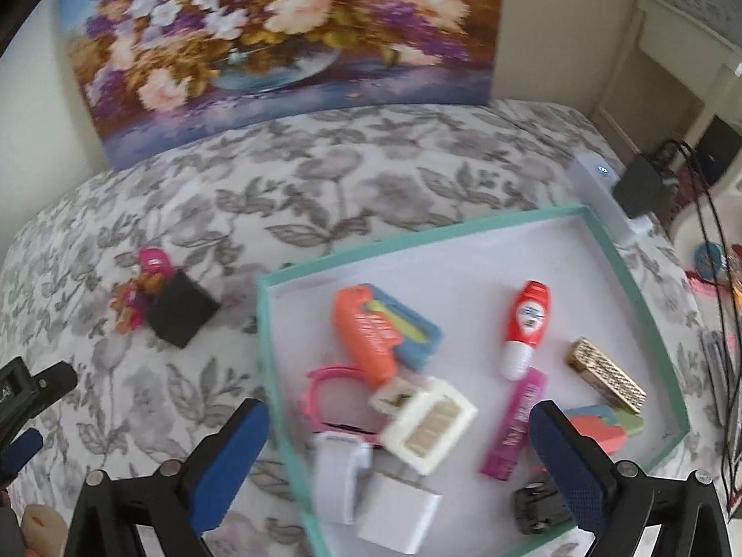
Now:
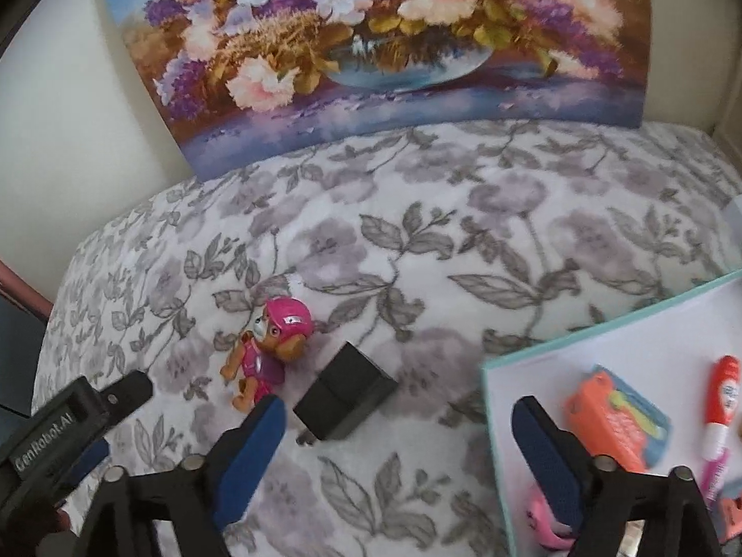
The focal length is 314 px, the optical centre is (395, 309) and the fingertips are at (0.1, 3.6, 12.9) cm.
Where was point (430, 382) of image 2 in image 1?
[240, 302]
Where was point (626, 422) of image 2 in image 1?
[377, 322]
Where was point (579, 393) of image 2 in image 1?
[334, 298]
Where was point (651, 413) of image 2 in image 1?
[415, 320]
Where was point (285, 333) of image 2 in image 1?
[150, 272]
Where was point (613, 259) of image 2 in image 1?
[409, 206]
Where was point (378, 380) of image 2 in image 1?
[199, 299]
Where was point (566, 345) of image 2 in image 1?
[330, 267]
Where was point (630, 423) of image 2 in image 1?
[382, 324]
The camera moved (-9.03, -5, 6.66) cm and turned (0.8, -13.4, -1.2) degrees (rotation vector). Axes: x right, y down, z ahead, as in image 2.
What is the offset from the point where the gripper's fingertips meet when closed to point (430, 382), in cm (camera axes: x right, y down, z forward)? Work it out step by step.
Same point in image 1: (240, 302)
Lens distortion: too large to triangulate
Depth by eye ≈ 19.2 cm
Right of the camera = (x - centre x) · depth / focal length = (430 - 395) · 19.2 / 314 = 2.1 cm
Down from the camera = (y - centre y) · depth / focal length = (382 - 309) · 19.2 / 314 = 4.5 cm
Offset = (right, down, depth) - fingertips = (2.1, 4.5, 19.2) - (0.1, 3.6, 12.9) = (2.0, 0.9, 6.3) cm
If I closed now, would that point be between the fingertips? no
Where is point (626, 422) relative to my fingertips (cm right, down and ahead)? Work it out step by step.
Same point in image 1: (377, 322)
Lens distortion: too large to triangulate
Depth by eye ≈ 12.8 cm
Right of the camera ≈ 12.5 cm
Down from the camera ≈ 6.1 cm
Offset = (right, down, depth) - fingertips = (12.5, 6.1, 12.8) - (0.1, 3.6, 12.9) = (12.4, 2.5, -0.1) cm
If I closed now, would that point be between the fingertips? no
